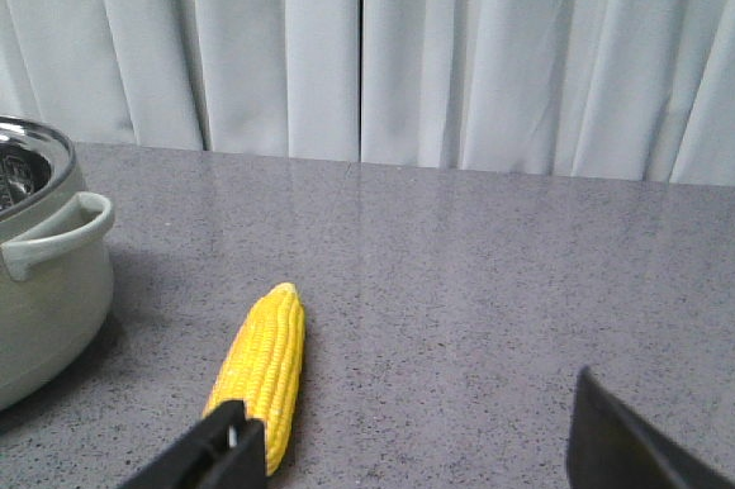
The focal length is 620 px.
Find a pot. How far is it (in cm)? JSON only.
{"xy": [55, 222], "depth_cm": 37.3}
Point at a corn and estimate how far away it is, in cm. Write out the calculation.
Pixel: (260, 370)
Opposite edges: (227, 358), (297, 386)
Span in the image = √((297 - 227)² + (386 - 358)²) = 75 px
True span ≈ 4.7 cm
Depth = focal length · true span / span in the image = 620 · 4.7 / 75 = 38.9 cm
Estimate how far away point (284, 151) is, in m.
0.796
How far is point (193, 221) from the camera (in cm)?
63.7
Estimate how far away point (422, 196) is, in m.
0.712
